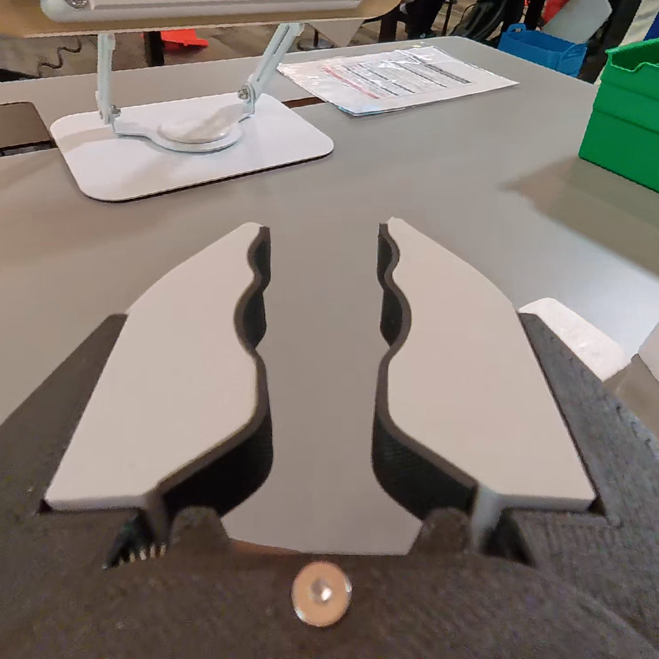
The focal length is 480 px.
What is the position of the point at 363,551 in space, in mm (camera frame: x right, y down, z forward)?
(13, 84, 205)

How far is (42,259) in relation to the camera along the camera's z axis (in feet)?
0.993

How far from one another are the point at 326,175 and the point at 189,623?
15.43 inches

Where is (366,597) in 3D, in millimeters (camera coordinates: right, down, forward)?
(4, 26, 54)

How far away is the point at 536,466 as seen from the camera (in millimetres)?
69

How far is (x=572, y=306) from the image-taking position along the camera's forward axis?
317 millimetres

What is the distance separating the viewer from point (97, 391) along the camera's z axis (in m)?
0.080

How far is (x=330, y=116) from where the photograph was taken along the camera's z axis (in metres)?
0.498

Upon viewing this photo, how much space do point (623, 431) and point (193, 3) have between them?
1.038 ft

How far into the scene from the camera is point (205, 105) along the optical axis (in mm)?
475

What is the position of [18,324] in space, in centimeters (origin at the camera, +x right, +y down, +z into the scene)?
(-16.9, -0.6, 26.5)

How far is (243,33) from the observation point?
9.887 feet

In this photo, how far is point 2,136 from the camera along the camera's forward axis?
40.3cm

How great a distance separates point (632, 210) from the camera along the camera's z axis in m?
0.413
